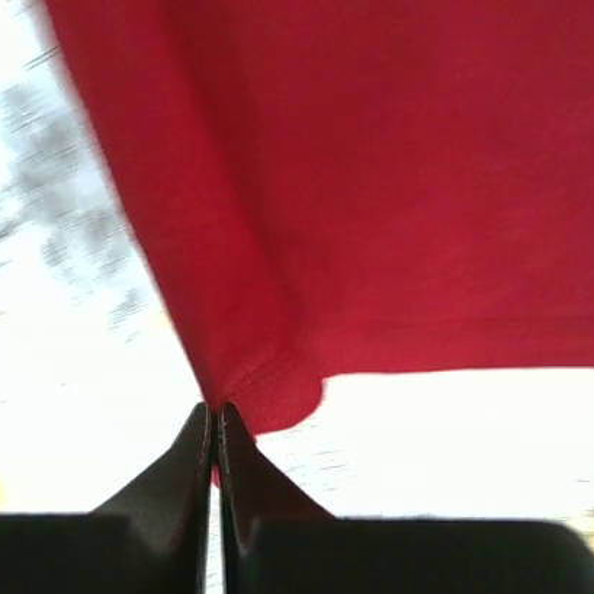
fingertips to the red cloth at (x=407, y=166), forward component along the approach axis only in millimetres? Reply in plain English.
75 millimeters along the approach axis.
In which direction and by how much should the end effector translate sideways to align with the red cloth at (x=407, y=166) in millimetres? Reply in plain English.
Around 61 millimeters to the right.
